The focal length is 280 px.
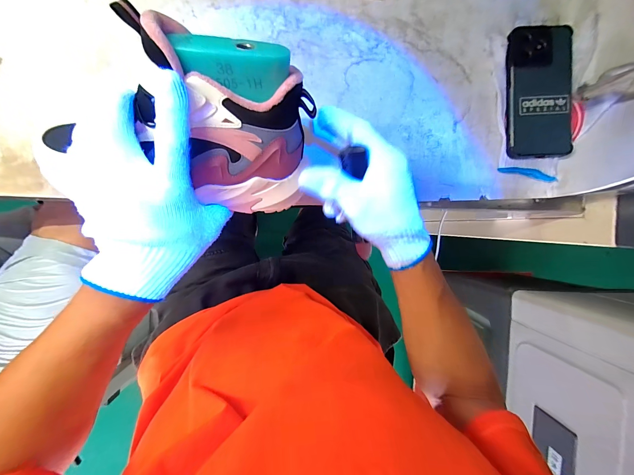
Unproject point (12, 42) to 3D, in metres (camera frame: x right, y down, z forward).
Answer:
(-0.354, -0.227, 0.323)

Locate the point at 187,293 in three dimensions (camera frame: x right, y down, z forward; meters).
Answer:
(-0.208, 0.090, 0.445)

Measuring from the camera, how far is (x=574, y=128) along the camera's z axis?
0.36 meters

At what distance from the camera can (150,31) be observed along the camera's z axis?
0.640 feet

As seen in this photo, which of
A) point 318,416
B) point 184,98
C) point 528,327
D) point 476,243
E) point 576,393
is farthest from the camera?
point 476,243

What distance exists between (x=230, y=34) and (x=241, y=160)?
19.8 centimetres

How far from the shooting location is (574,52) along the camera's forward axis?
0.36 m

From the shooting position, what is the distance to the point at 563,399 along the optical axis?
1.733ft

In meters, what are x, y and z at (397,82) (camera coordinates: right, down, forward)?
(0.105, -0.204, 0.364)

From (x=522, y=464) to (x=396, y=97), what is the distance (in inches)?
15.84

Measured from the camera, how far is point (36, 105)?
0.33 metres

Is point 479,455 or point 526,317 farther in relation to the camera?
point 526,317

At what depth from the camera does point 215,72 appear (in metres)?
0.22

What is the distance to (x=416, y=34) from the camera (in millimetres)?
359

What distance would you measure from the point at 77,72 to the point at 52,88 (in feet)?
0.11

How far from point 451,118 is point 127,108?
0.37m

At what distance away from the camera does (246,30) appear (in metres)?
0.34

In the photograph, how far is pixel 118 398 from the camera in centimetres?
75.4

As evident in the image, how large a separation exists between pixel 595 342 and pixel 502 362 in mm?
245

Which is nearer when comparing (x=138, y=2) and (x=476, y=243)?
(x=138, y=2)

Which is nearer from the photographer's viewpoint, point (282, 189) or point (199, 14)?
point (282, 189)

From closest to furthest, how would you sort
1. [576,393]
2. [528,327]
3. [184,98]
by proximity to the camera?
[184,98] < [576,393] < [528,327]

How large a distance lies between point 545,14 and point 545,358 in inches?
23.71
